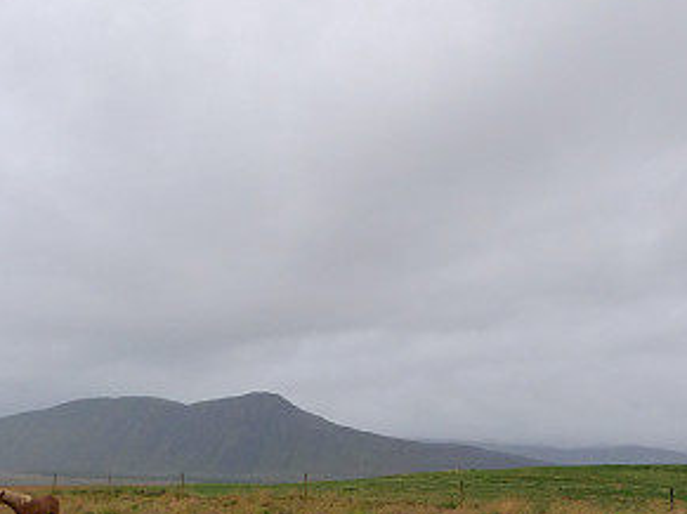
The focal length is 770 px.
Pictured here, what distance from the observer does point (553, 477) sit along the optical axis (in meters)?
47.3

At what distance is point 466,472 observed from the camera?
173 ft

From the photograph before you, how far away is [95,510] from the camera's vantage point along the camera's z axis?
2629 cm

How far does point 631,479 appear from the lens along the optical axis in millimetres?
45222

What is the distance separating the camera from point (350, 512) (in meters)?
24.5

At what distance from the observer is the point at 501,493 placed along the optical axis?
119 ft

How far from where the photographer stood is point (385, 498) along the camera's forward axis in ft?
106

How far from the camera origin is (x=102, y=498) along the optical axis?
32.6 metres

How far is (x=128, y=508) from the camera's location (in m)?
27.4
